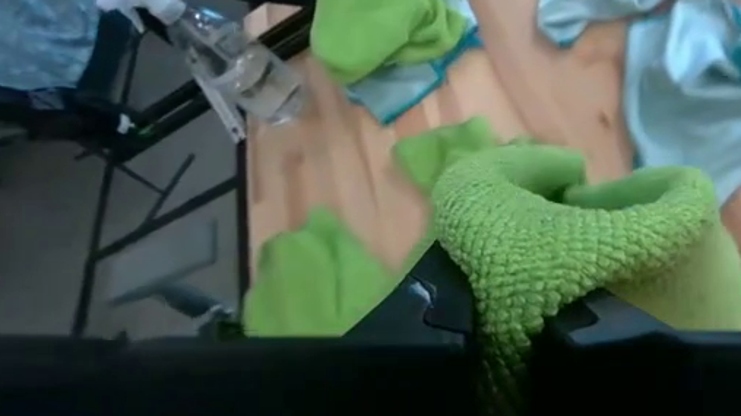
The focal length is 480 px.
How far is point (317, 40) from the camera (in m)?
0.58
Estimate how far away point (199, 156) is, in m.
2.32
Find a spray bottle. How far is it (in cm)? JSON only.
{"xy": [243, 76], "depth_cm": 61.4}
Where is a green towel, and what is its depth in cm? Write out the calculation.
Position in the image: (382, 25)
Edges: (310, 41), (445, 2)
Size in the image = √((445 − 310)² + (41 − 2)²) = 141 px
Real size ≈ 17.4 cm
Distance from the camera = focal length × real size ÷ size in the image = 480 × 17.4 ÷ 141 = 59.2 cm
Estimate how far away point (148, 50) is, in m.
3.07
